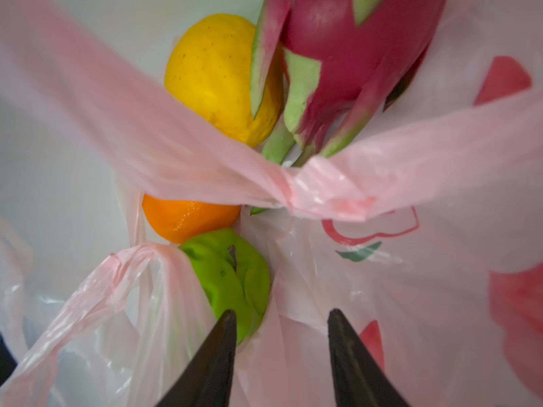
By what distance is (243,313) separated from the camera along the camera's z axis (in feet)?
0.46

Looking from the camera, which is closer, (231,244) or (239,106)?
(239,106)

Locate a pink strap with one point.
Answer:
[456,141]

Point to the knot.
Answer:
[314, 192]

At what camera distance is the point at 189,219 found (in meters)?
0.16

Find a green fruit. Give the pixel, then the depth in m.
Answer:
[230, 275], 0.143 m

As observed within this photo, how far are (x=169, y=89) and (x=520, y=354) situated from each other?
0.22 meters

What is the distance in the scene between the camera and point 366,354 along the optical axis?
69 mm

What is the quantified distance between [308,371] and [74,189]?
1.108ft

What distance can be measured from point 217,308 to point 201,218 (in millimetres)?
59

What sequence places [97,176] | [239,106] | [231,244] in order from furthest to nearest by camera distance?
[97,176] → [231,244] → [239,106]

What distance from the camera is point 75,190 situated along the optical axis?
0.984 feet

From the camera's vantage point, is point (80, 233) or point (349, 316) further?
point (80, 233)

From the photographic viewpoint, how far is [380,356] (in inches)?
4.99

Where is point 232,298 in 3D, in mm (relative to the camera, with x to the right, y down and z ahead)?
(-23, 52, 138)

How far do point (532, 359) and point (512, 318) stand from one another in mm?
16

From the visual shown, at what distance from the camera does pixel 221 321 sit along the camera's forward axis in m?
0.09

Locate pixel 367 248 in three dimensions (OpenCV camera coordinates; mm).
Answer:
(60, 26, 141)

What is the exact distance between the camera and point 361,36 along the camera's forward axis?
0.09 m

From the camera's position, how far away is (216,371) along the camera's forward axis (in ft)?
0.23
